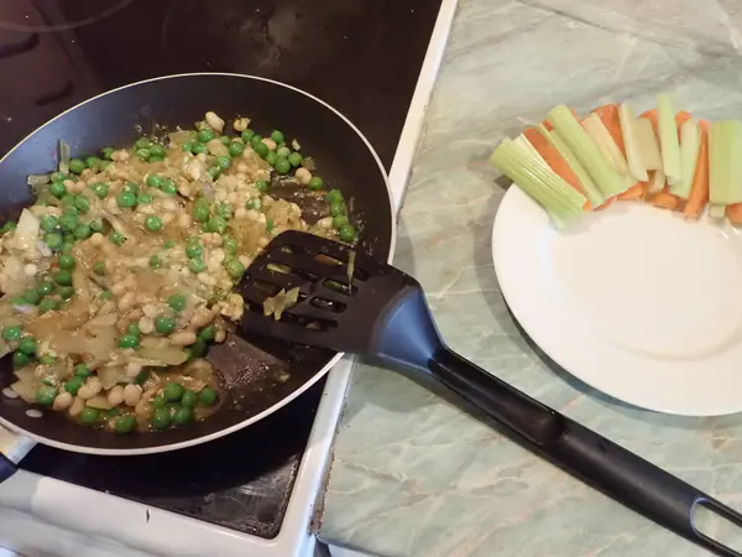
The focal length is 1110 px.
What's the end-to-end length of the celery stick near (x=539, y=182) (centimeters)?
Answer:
~7.5 cm
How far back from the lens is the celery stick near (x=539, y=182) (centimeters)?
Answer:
~78.4 cm
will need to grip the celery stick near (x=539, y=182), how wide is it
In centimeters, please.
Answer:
~2.3 cm
